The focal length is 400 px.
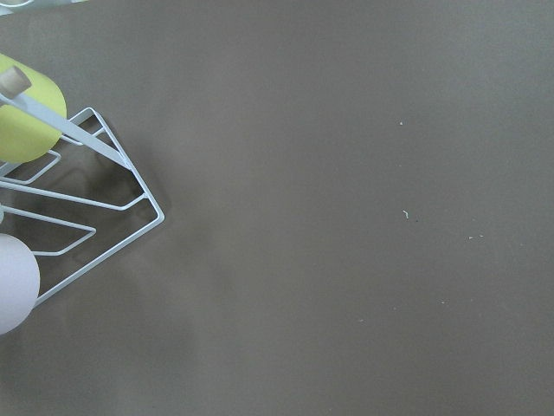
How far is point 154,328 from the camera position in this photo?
373 mm

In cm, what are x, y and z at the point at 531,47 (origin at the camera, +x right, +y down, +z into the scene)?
(24.7, -15.9, 38.9)

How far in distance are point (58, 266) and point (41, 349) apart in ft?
0.256

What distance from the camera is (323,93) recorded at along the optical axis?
394 mm

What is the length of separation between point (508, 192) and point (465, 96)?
0.100m

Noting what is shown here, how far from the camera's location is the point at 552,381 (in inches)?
13.73

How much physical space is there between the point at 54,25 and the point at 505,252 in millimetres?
501

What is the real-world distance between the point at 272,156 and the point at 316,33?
0.133 metres

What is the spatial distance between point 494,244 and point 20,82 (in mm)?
384

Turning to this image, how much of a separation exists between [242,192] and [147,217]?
0.094 metres

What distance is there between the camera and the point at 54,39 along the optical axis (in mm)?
417

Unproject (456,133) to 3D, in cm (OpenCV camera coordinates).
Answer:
(17.0, -7.2, 38.2)

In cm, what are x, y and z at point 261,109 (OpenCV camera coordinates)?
(-1.5, -9.9, 39.5)

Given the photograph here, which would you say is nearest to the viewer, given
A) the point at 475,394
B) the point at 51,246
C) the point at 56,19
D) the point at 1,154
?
the point at 1,154

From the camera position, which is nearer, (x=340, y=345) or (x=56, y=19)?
(x=340, y=345)

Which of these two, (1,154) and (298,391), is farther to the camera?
(298,391)

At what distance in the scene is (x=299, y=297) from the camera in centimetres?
37.0

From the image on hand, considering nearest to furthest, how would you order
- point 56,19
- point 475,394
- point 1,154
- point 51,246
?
point 1,154 < point 475,394 < point 51,246 < point 56,19

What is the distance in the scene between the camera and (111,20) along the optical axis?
1.366 feet

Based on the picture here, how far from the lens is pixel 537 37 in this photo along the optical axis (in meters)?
0.390

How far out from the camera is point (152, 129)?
39.8 cm

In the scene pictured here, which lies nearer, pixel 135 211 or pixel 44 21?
pixel 135 211

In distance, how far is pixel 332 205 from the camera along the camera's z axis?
37.9 centimetres
